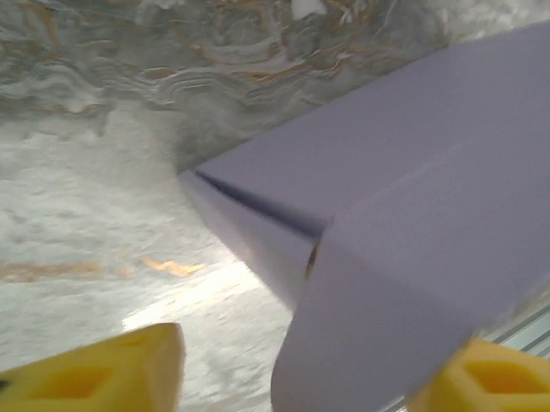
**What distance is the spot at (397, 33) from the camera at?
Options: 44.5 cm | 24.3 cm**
24.3 cm

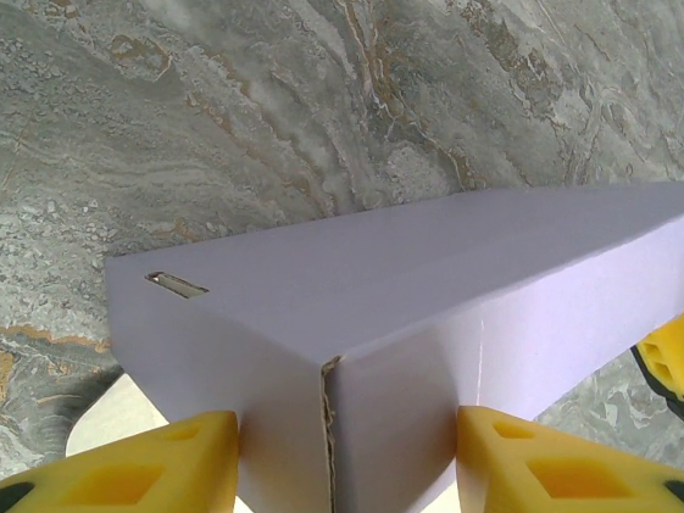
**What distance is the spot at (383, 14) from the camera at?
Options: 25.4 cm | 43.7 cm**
25.4 cm

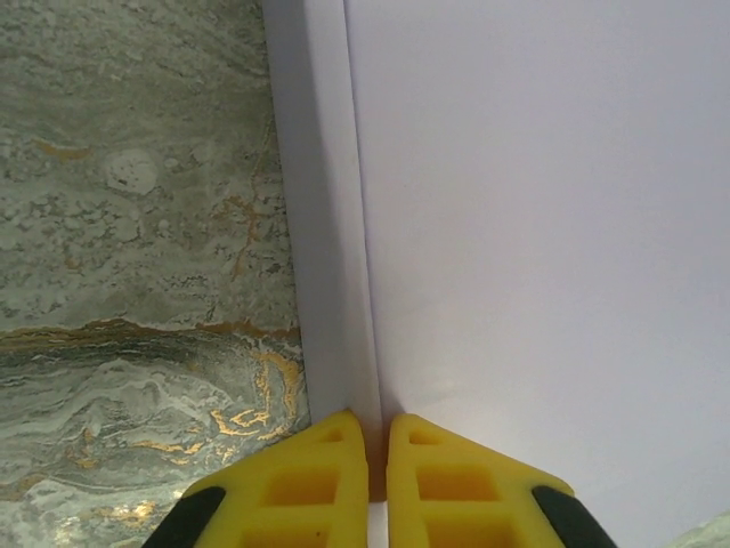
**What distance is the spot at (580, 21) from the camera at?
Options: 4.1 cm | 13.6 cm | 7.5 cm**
13.6 cm

